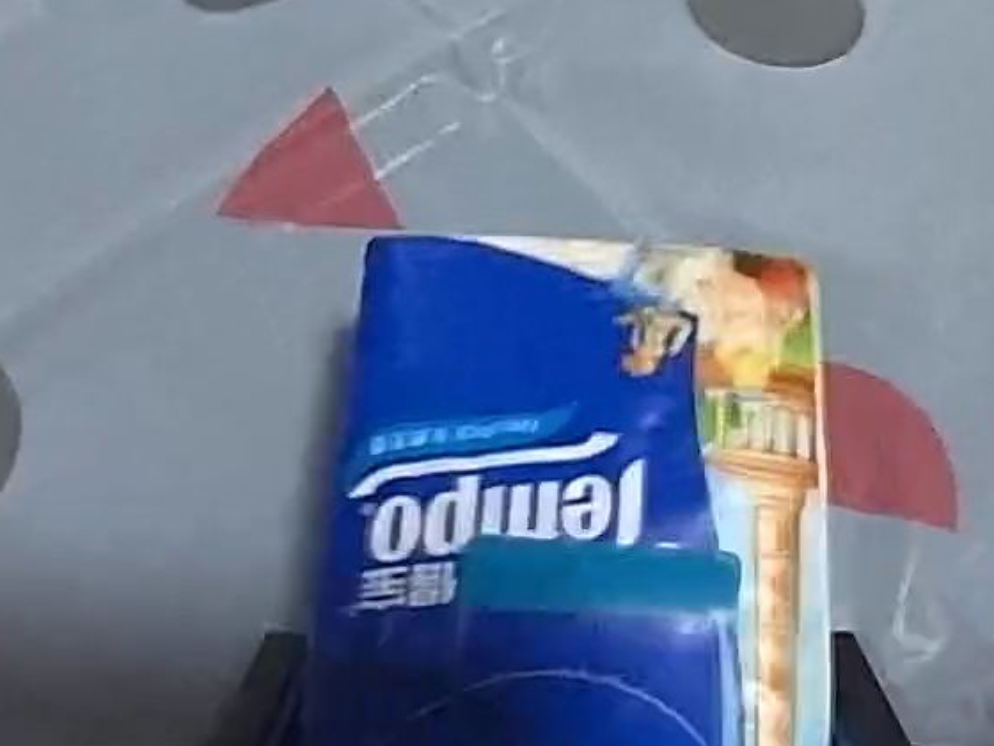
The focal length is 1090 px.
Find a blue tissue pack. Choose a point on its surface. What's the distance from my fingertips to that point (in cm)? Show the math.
Where the fingertips would meet: at (550, 654), depth ≈ 13.1 cm
Blue tissue pack: at (567, 654), depth ≈ 10.2 cm
Forward = object depth - fingertip depth = 10.2 - 13.1 = -2.9 cm
Right of the fingertips ≈ 0.2 cm
Down from the fingertips ≈ -0.8 cm
Distance = √(forward² + right² + down²) = √((-2.9)² + 0.2² + (-0.8)²) = 3.0 cm
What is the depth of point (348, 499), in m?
0.111
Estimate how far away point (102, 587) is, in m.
0.133
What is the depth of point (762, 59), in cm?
17.3
